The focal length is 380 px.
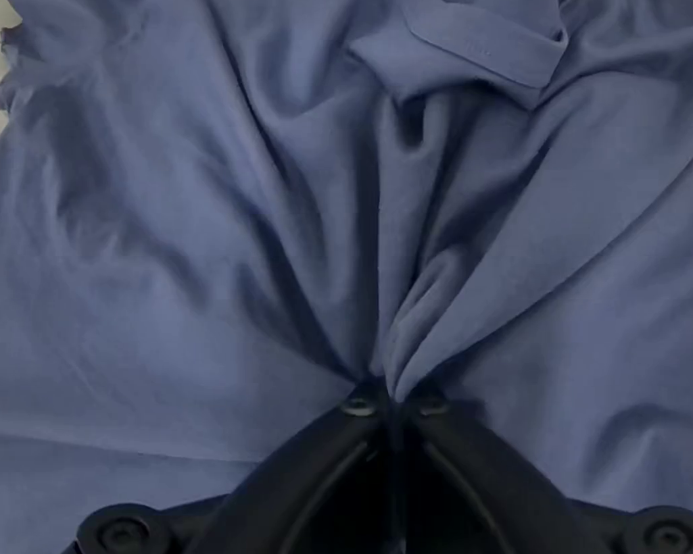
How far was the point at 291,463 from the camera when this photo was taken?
0.243 feet

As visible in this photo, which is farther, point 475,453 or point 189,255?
point 189,255

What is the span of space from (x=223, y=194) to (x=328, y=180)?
3.8 cm

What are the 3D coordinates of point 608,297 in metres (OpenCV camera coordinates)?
(0.091, 0.010, 0.114)

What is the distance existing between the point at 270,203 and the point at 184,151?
0.044m

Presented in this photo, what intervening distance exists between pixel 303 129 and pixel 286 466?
0.103m

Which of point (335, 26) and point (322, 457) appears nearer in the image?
point (322, 457)

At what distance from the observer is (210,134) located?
0.436ft

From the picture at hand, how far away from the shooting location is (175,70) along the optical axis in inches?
5.47

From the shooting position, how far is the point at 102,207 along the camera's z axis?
0.461ft

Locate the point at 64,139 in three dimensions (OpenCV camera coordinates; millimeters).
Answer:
(-137, -58, 145)

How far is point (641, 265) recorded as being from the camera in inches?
4.46

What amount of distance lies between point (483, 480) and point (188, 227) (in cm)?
12.0

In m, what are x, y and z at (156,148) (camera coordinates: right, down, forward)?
(-0.078, -0.048, 0.139)

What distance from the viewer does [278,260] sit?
0.128m

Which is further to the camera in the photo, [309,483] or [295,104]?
[295,104]

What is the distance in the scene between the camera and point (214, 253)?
0.422ft

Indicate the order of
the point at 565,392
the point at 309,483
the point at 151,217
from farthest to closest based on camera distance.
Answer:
the point at 151,217, the point at 565,392, the point at 309,483

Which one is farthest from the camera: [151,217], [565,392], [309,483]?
[151,217]

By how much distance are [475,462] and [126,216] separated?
0.145m

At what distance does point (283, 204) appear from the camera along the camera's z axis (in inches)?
4.96

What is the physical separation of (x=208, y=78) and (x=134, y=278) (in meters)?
0.082

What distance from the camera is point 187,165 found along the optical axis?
134 millimetres
